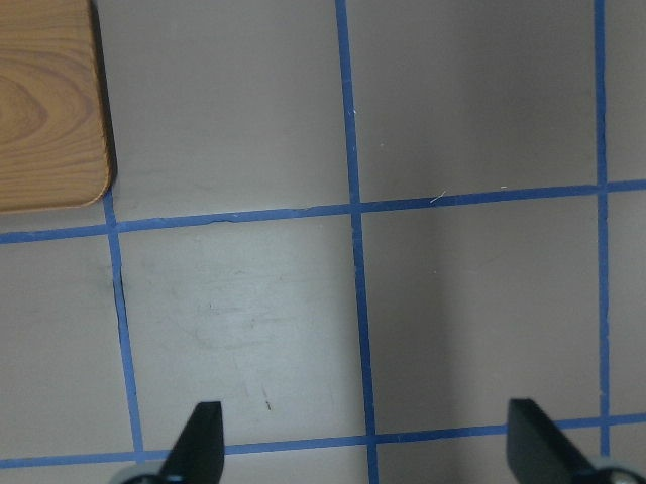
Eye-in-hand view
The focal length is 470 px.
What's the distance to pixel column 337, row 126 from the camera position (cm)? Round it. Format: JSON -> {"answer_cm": 45}
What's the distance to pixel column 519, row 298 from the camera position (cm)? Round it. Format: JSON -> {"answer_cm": 46}
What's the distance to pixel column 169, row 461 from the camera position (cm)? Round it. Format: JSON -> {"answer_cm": 11}
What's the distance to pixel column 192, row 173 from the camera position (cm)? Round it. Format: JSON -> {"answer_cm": 45}
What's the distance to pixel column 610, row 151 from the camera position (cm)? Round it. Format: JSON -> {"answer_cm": 45}
